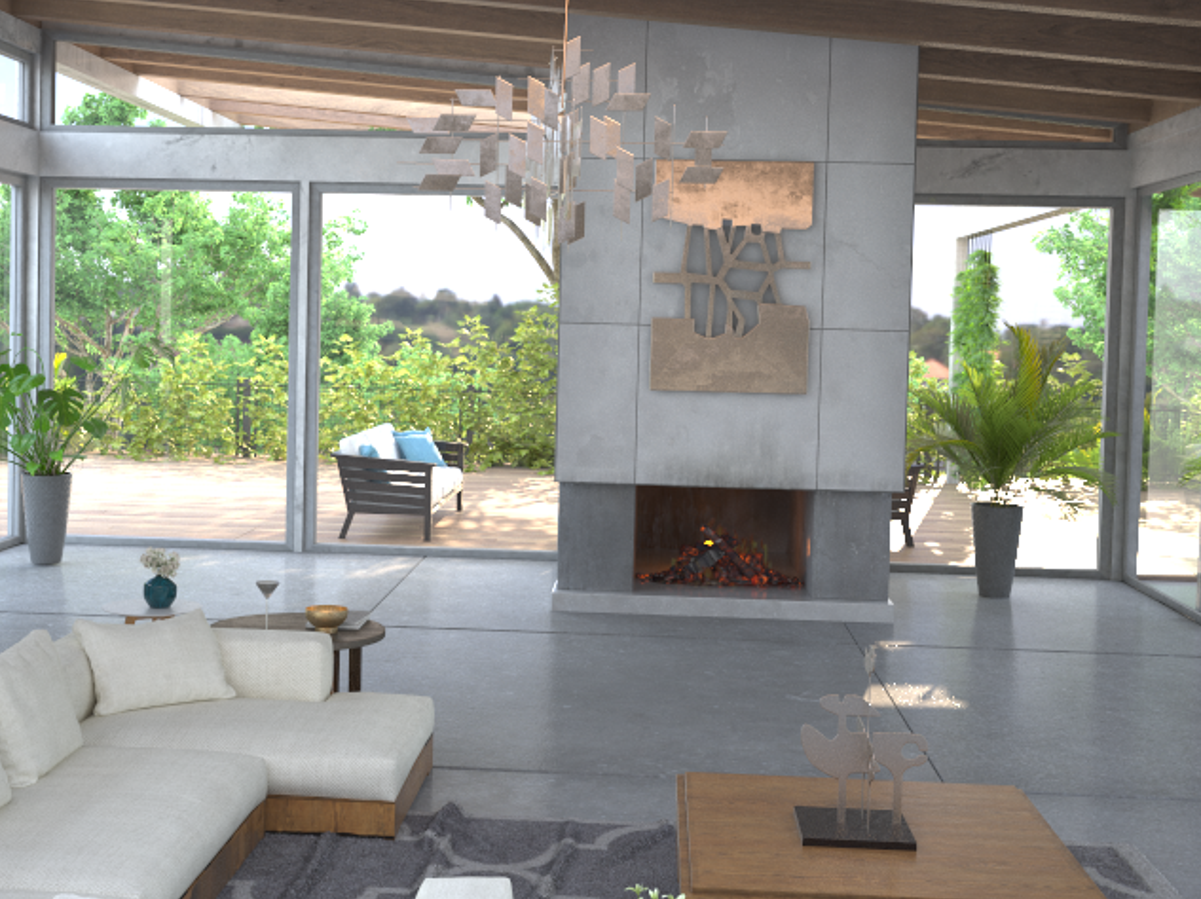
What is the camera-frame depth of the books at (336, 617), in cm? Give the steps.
Opposite edges: (305, 617), (368, 617)
True size across the line of sight ≈ 26.4 cm
Size in pixels = 368 − 305 = 63 px
Focal length ≈ 1680 px
Depth = focal length × true size ÷ size in pixels = 1680 × 26.4 ÷ 63 = 704.0 cm
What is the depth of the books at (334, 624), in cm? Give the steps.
Opposite edges: (306, 620), (371, 623)
True size across the line of sight ≈ 27.0 cm
Size in pixels = √((371 − 306)² + (623 − 620)²) = 65 px
Depth = focal length × true size ÷ size in pixels = 1680 × 27.0 ÷ 65 = 697.8 cm
